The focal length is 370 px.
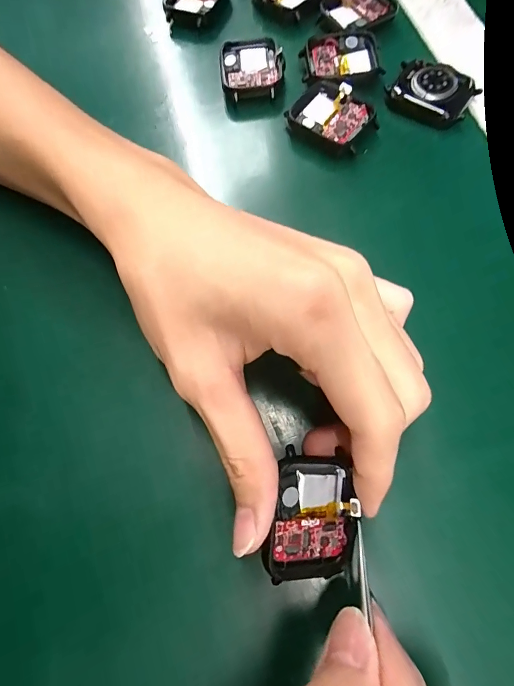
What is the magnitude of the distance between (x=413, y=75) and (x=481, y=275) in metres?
0.133

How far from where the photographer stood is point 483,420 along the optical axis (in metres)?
0.254

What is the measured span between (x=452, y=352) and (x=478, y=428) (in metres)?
0.054

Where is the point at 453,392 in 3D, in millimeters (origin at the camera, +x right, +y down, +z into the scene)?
(140, 35, 262)

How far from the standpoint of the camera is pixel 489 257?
253 mm

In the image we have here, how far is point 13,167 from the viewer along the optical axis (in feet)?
0.581

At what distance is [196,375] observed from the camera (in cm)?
12.8

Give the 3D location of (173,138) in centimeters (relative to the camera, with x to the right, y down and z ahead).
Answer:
(-5.0, -12.2, 22.1)

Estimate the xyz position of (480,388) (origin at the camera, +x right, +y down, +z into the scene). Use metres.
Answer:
(0.156, 0.032, 0.256)

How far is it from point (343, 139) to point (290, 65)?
67 mm

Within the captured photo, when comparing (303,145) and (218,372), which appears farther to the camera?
(303,145)

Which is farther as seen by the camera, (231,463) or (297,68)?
(297,68)

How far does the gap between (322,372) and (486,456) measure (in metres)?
0.200

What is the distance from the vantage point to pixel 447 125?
0.698 ft

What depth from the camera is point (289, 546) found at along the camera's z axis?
136 millimetres

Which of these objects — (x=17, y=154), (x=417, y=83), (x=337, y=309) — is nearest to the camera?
(x=337, y=309)

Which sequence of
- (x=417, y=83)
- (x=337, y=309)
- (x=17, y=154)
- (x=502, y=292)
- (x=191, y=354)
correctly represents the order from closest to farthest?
(x=337, y=309) → (x=191, y=354) → (x=17, y=154) → (x=417, y=83) → (x=502, y=292)

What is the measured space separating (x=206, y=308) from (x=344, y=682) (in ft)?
0.387

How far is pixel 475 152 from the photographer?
22.2 centimetres

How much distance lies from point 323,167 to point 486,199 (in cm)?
11.4

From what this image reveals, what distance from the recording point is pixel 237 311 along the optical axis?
0.116m

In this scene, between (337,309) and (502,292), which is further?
(502,292)

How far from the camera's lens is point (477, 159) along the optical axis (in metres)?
0.224
